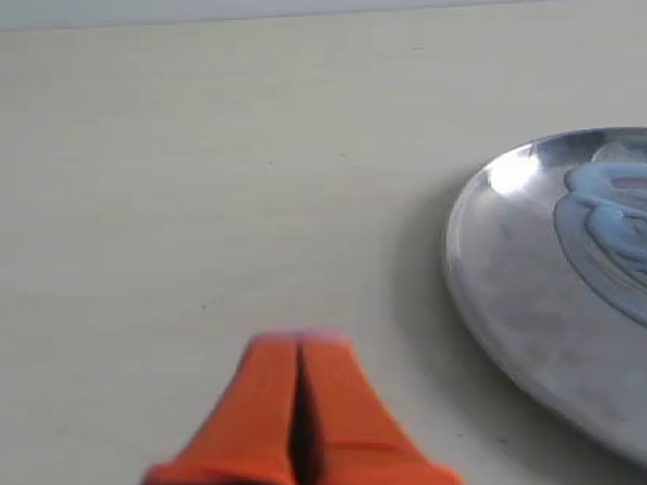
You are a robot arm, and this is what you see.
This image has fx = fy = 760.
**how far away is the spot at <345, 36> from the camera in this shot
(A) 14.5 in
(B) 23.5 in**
(B) 23.5 in

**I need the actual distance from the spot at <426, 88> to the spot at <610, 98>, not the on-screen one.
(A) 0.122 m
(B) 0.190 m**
(A) 0.122 m

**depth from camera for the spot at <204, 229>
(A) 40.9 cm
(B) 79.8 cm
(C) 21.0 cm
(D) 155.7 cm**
(A) 40.9 cm

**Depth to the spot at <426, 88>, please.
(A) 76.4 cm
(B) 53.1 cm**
(B) 53.1 cm

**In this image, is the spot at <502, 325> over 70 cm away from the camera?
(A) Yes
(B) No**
(B) No

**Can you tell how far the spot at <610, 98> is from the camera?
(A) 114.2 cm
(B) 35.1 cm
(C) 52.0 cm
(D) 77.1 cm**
(C) 52.0 cm

